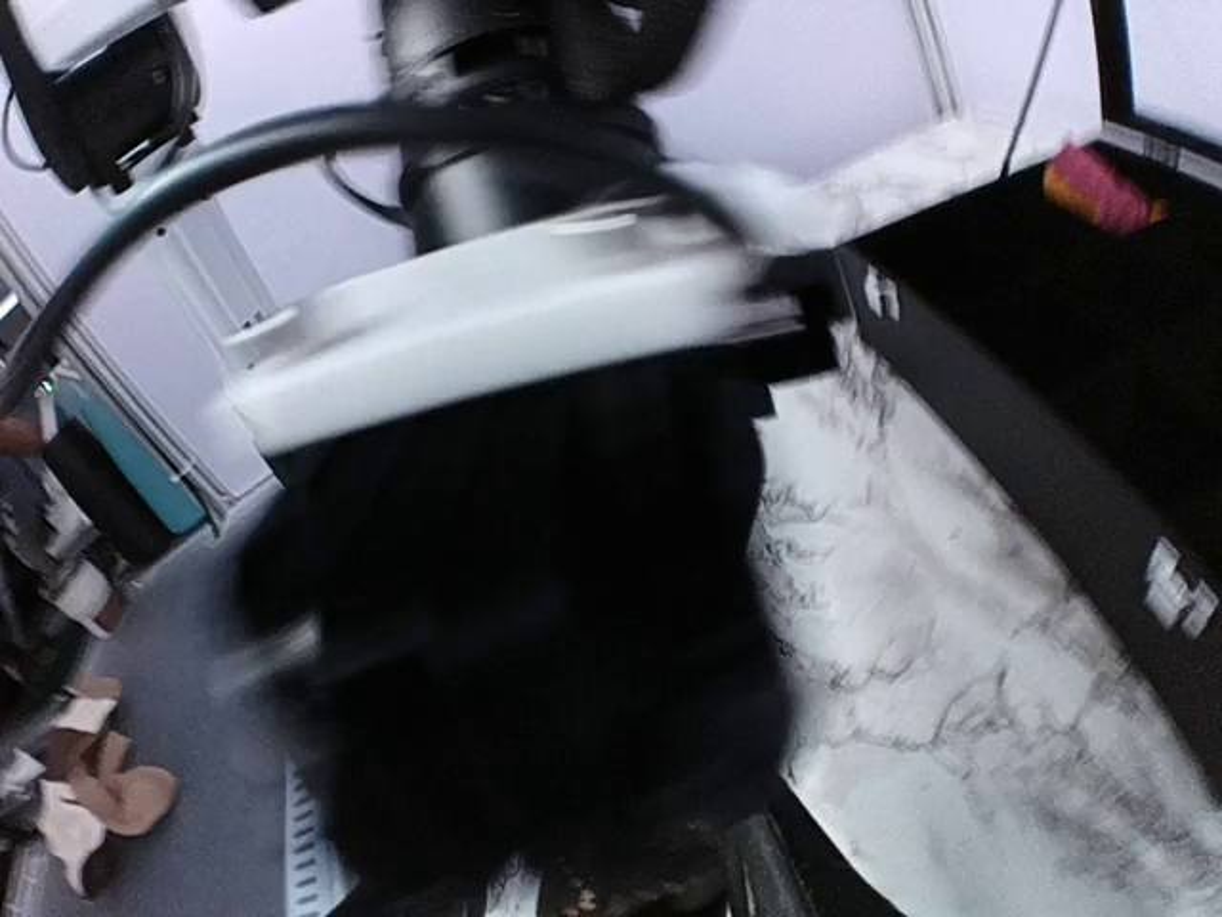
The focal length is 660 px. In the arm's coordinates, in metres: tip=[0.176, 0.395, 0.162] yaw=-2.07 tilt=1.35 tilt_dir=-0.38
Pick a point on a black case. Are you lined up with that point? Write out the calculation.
Black case: pixel (1058, 339)
Where the gripper would land if it went straight down: (823, 910)
Gap right in the picture ≈ 0.189 m
Gap up in the picture ≈ 0.205 m
Picture right, in the arm's axes = (cos(yaw), sin(yaw)) = (cos(-2.07), sin(-2.07)) = (-0.479, -0.878)
Picture up, in the arm's axes = (-sin(yaw), cos(yaw)) = (0.878, -0.479)
Move = gap right × picture right + gap up × picture up = 0.189 × (-0.479, -0.878) + 0.205 × (0.878, -0.479) = (0.089, -0.264) m
New position = tip + move = (0.176, 0.395) + (0.089, -0.264) = (0.265, 0.131) m
Distance to move = √(0.089² + (-0.264)²) = 0.279 m
Lined up (within 0.02 m)? 0.279 ≥ 0.02, so no
